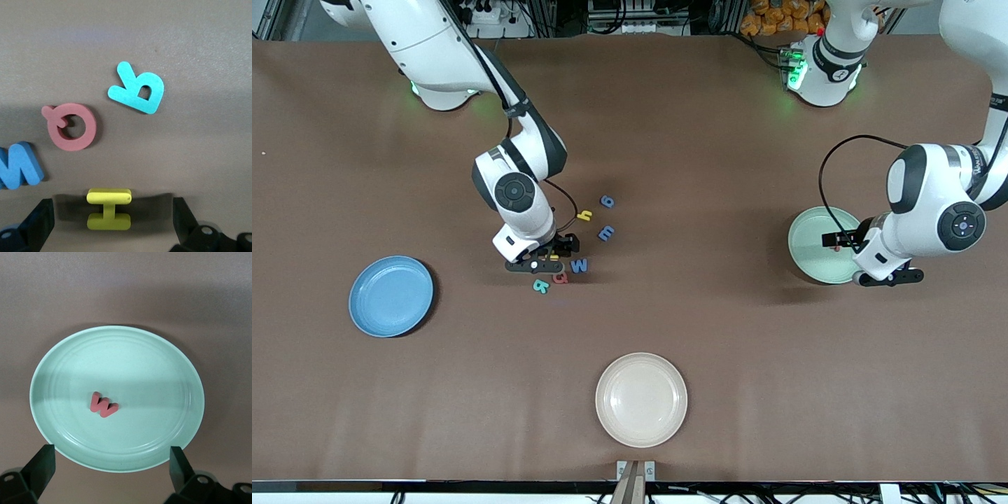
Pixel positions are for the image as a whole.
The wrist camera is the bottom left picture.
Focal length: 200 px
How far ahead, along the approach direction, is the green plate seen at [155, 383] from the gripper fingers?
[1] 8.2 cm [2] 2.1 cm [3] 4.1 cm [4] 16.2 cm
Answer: 1
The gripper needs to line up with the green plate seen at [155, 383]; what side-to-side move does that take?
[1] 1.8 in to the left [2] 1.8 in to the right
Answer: 2
